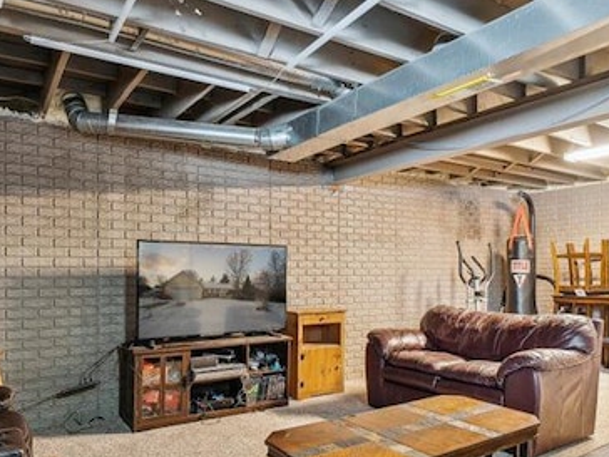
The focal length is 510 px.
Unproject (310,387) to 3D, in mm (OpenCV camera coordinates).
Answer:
(62, 1527, 4728)

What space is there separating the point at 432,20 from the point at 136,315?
10.1ft

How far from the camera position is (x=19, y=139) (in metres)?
4.13

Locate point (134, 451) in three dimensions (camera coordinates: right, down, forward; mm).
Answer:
(-1154, 1528, 3430)

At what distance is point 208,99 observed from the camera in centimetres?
436

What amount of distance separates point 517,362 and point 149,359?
8.92ft

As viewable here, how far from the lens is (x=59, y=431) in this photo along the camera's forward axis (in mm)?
3970

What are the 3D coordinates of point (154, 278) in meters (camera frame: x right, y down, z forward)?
(-1.17, 0.41, 4.09)

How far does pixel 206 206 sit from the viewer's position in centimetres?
482

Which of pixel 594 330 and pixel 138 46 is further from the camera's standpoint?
pixel 594 330

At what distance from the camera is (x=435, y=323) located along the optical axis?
4607 mm

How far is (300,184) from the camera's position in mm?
5347

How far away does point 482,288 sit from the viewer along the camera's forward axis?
6.33 meters

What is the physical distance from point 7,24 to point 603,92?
3324 mm

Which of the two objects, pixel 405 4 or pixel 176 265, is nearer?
pixel 405 4

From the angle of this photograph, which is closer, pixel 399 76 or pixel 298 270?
pixel 399 76

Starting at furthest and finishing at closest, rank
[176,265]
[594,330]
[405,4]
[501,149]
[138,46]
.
[501,149] > [176,265] > [594,330] > [138,46] > [405,4]

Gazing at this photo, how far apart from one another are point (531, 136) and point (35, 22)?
3.17 meters

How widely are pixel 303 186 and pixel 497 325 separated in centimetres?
240

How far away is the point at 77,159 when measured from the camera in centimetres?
430

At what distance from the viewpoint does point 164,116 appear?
443cm

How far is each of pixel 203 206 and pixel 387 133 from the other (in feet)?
5.92

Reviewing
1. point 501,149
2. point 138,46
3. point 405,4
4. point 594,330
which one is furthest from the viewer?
point 501,149
